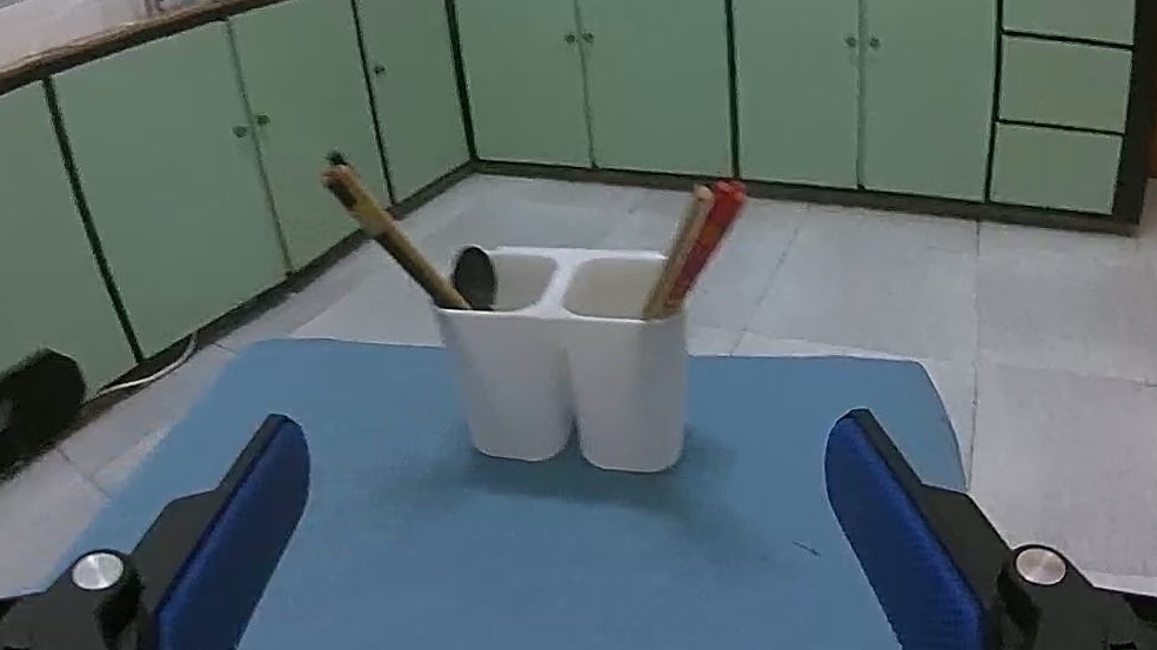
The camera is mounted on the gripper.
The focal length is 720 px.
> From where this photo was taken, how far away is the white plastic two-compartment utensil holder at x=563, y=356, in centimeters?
40.5 centimeters.
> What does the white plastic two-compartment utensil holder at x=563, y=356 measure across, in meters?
0.138 meters.
